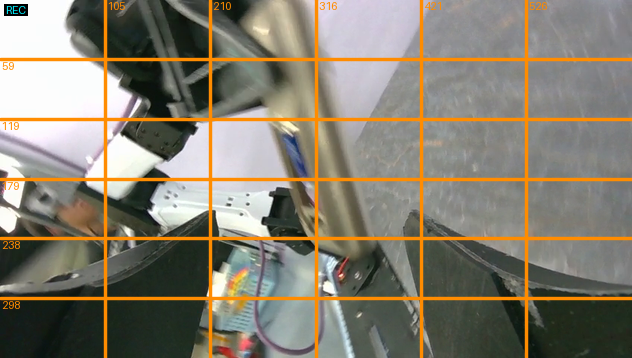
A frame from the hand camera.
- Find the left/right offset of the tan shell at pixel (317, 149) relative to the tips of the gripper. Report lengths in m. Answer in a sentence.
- The sideways correction needed to align the end effector with the tan shell at pixel (317, 149) is 0.003 m to the right.
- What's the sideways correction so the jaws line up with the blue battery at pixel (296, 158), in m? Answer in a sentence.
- The left-right offset of the blue battery at pixel (296, 158) with respect to the end effector is 0.007 m to the left.
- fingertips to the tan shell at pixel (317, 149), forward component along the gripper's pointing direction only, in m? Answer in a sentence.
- The remaining forward travel before the fingers are even with the tan shell at pixel (317, 149) is 0.025 m.
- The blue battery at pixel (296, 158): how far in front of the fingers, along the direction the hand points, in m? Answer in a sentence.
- Ignoring sideways offset, the blue battery at pixel (296, 158) is ahead of the fingertips along the tool axis by 0.031 m.
